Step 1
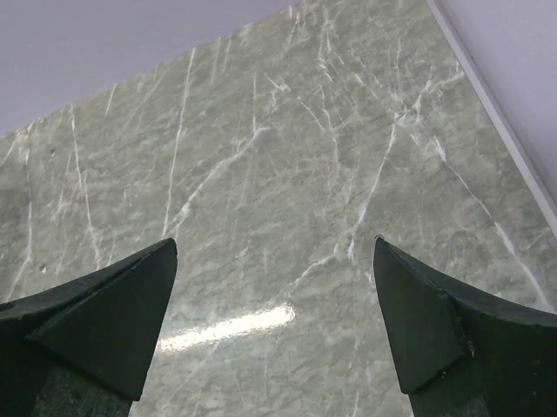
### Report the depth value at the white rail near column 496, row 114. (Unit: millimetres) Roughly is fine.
I'd say 358 mm.

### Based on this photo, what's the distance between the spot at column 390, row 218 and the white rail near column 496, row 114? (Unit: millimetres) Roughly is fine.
Close to 159 mm.

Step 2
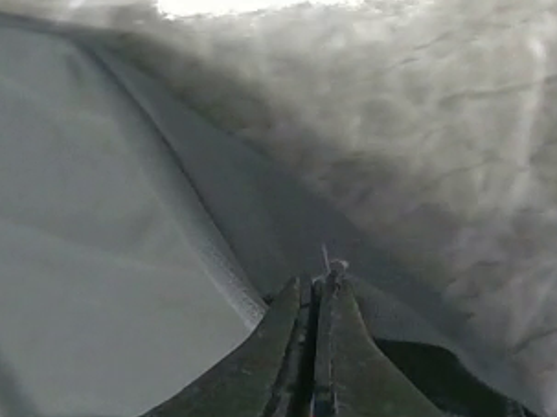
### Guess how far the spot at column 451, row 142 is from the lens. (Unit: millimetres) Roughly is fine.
Estimated at 192 mm.

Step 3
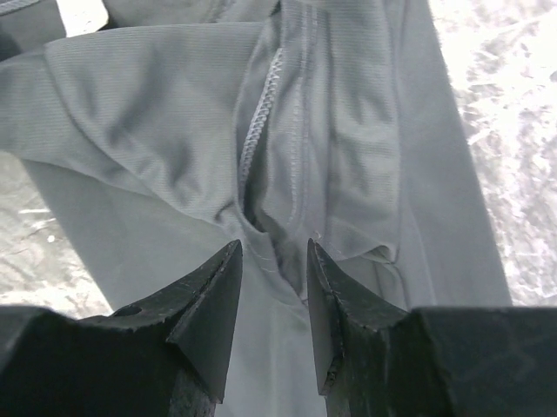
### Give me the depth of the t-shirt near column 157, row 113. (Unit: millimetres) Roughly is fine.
Close to 166 mm.

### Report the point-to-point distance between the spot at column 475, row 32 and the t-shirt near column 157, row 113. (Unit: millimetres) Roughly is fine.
About 169 mm.

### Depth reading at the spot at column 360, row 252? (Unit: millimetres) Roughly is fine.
Roughly 189 mm from the viewpoint.

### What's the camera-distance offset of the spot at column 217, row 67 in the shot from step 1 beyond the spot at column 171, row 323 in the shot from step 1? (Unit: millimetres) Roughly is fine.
I'd say 113 mm.

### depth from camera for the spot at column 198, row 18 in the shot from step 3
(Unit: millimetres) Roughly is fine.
About 174 mm.

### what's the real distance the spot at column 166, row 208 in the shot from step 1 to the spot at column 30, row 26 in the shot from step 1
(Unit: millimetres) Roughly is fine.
Roughly 316 mm.

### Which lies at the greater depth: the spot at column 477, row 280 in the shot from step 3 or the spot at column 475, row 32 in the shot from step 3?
The spot at column 477, row 280 in the shot from step 3, it's more distant.

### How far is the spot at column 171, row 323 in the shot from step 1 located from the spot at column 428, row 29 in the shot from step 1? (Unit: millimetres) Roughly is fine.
approx 469 mm

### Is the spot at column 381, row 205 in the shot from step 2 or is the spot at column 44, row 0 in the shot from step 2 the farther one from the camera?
Probably the spot at column 44, row 0 in the shot from step 2.

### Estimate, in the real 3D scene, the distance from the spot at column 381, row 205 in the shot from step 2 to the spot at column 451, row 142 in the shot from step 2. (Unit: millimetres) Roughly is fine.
Just about 29 mm.

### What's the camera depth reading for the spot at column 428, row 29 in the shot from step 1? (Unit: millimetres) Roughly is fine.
The depth is 418 mm.

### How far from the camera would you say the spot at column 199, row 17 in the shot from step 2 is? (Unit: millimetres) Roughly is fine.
I'd estimate 221 mm.

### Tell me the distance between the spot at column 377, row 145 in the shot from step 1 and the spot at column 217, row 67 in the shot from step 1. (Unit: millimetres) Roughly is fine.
I'd say 273 mm.

